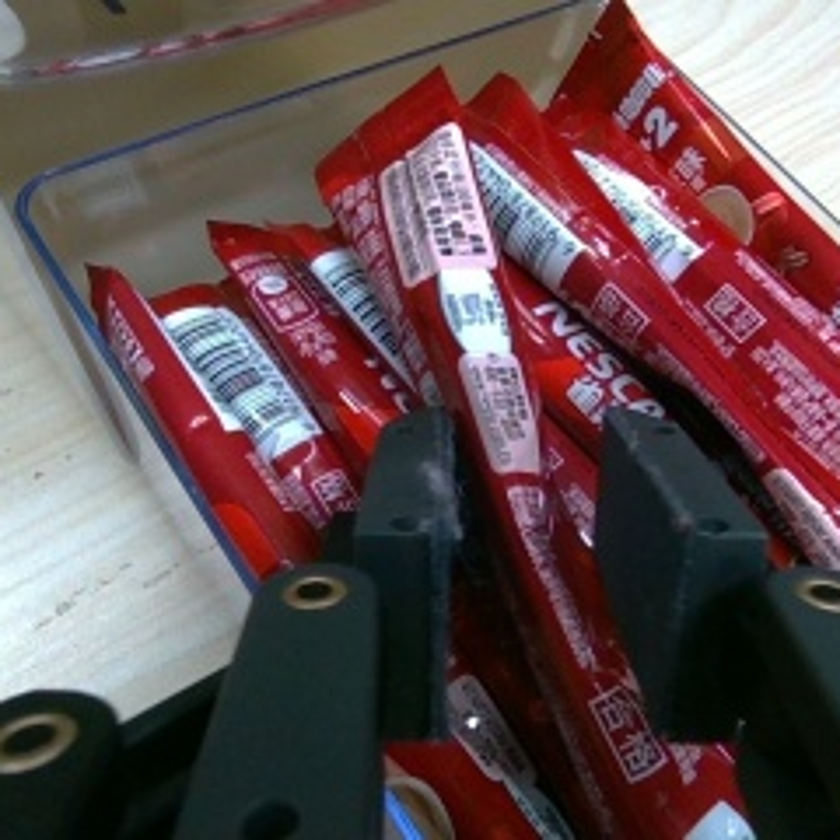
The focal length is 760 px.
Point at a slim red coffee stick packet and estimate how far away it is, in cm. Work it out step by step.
Pixel: (358, 397)
Endpoints: (276, 355), (339, 310)
Span in the image = sqrt((339 - 276)^2 + (355 - 310)^2) = 77 px
True span: about 1.3 cm
Distance = focal length * true span / span in the image = 760 * 1.3 / 77 = 12.8 cm
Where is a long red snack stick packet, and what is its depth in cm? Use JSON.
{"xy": [624, 85], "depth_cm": 15.2}
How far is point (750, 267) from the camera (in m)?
0.13
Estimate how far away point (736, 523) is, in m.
0.07
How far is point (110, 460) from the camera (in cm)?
17.8
